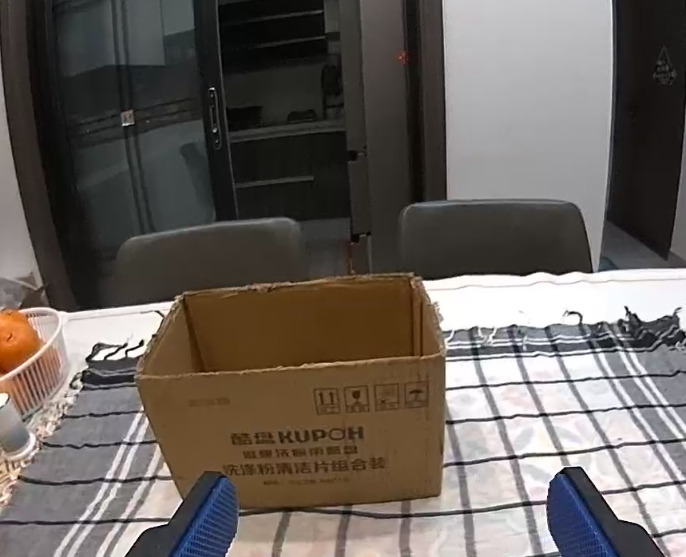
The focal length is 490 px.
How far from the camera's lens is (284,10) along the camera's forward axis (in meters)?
3.264

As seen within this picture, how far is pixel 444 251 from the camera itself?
88.1cm

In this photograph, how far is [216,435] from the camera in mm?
360

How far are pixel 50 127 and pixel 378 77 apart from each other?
1.267 meters

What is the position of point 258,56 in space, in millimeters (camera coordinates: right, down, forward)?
(-664, -1702, 3452)

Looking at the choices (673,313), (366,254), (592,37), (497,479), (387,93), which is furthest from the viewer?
(366,254)

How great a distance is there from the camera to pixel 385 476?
38.0 cm

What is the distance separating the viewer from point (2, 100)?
1462 millimetres

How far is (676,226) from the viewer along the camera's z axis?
2629mm

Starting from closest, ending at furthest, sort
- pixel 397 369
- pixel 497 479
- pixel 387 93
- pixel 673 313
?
pixel 397 369 → pixel 497 479 → pixel 673 313 → pixel 387 93

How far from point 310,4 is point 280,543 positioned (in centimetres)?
366.1

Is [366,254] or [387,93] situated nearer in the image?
[387,93]

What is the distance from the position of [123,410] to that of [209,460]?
0.822 ft

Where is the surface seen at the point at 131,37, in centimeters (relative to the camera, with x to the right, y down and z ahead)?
(-76.8, -88.5, 150.7)

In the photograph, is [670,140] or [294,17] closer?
[670,140]

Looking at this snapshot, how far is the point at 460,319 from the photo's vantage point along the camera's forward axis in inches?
27.48

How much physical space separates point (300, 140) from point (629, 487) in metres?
3.388

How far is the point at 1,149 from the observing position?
5.022ft

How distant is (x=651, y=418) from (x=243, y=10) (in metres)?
3.718

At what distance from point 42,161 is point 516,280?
1775mm

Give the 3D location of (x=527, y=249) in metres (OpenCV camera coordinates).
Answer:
(0.341, -0.060, 0.874)

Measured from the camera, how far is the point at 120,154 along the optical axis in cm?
168.0

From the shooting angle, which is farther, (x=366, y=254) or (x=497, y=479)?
(x=366, y=254)
